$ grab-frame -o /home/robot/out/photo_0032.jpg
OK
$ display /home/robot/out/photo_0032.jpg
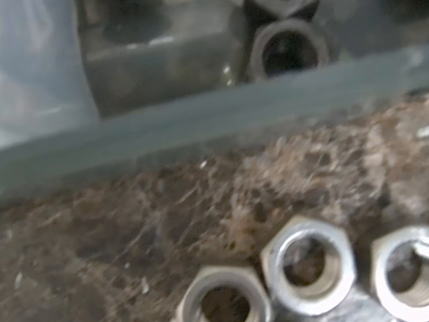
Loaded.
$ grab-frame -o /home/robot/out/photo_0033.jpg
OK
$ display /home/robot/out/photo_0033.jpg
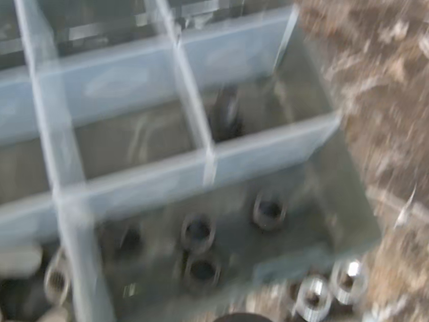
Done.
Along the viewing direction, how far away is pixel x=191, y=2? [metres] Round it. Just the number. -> 0.26
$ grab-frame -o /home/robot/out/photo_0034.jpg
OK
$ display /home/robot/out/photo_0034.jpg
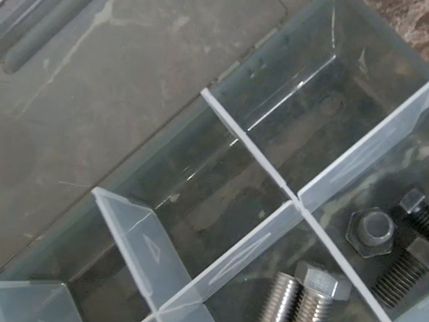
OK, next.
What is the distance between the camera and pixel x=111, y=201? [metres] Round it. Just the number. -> 0.17
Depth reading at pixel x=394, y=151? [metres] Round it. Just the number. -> 0.18
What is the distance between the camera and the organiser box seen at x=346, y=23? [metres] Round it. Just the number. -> 0.17
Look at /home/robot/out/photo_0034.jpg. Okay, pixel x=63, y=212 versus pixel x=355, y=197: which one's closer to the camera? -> pixel x=355, y=197
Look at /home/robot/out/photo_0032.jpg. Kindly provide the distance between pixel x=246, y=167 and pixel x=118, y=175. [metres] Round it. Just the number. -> 0.04
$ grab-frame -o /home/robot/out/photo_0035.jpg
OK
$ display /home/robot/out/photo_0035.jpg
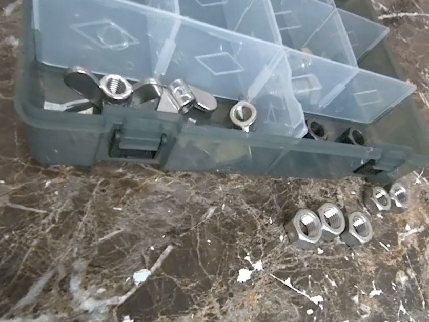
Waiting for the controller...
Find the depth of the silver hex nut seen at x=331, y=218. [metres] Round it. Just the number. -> 0.26
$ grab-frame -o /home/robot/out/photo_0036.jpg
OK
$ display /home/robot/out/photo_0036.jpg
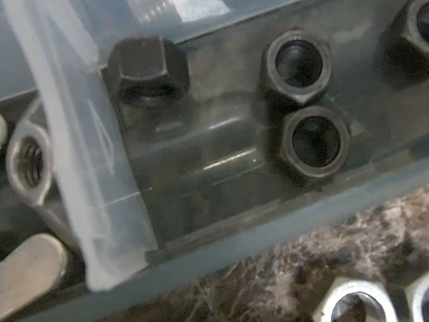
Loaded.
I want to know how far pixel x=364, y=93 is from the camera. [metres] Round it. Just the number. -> 0.12
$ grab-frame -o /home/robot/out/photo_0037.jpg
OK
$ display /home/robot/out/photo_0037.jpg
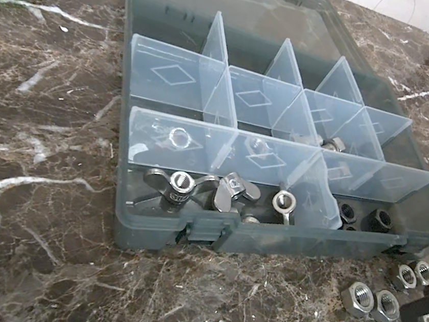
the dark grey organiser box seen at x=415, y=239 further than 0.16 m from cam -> yes
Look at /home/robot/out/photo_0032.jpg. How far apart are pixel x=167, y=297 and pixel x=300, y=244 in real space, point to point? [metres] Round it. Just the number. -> 0.04
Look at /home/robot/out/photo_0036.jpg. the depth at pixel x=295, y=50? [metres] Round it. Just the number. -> 0.11
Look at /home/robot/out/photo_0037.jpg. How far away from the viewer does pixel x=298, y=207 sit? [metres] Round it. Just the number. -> 0.28
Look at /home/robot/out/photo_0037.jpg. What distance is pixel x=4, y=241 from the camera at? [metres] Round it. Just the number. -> 0.21
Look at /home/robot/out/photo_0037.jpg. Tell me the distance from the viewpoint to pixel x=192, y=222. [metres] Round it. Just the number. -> 0.21
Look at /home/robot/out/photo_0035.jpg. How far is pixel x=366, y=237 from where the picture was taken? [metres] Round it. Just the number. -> 0.25
